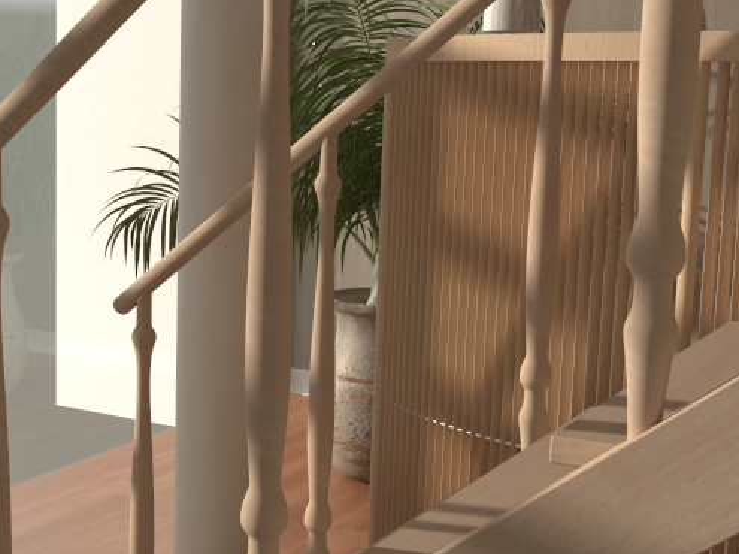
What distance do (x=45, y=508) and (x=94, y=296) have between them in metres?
0.97

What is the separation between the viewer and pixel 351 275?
21.4 ft

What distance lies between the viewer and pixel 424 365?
2.76 m

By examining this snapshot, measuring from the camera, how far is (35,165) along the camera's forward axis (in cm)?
490

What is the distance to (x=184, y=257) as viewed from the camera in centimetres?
263

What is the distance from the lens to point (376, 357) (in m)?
2.93

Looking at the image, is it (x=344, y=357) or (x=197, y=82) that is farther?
(x=344, y=357)

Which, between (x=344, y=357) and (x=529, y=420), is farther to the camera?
(x=344, y=357)

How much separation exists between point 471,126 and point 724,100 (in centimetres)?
50

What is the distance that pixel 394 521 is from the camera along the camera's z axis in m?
2.90

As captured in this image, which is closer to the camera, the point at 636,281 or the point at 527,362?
the point at 636,281

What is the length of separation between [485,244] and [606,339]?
311 millimetres

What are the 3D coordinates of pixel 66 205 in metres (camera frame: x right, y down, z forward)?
(-1.18, -0.28, 5.09)

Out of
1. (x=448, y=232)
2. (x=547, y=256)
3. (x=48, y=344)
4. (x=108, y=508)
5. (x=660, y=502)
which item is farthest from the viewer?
(x=48, y=344)

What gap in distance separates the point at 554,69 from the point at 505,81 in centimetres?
29

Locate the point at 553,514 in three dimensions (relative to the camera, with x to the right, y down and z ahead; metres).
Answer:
(0.18, 0.23, 1.33)

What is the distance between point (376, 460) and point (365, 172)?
214cm

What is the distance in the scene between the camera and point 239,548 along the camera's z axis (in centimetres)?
302

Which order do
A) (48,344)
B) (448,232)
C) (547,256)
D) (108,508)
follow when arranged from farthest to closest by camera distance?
(48,344) > (108,508) > (448,232) > (547,256)

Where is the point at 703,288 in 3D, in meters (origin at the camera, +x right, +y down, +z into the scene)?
(0.57, 0.02, 2.34)

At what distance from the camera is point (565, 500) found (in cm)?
132

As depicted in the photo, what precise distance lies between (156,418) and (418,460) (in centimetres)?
316

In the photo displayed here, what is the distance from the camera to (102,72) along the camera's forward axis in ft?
17.1
